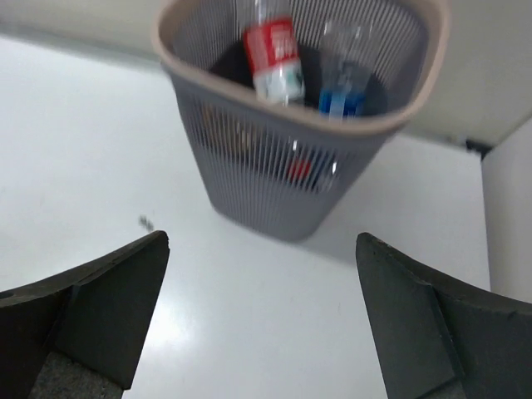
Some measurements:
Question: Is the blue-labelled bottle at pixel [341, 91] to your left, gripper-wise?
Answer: no

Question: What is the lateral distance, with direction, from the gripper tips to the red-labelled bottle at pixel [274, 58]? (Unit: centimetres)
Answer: right 0.5

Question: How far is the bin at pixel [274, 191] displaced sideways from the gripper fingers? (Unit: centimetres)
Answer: right 0.6

